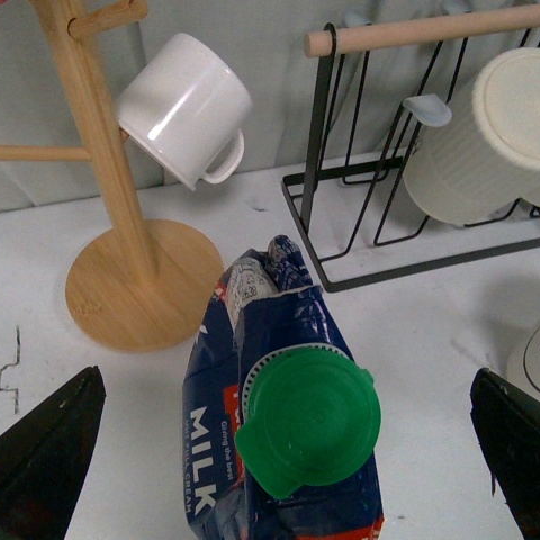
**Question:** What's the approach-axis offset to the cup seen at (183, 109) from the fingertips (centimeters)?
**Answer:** Something like 18.6 cm.

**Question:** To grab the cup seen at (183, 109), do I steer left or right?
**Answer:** Should be left.

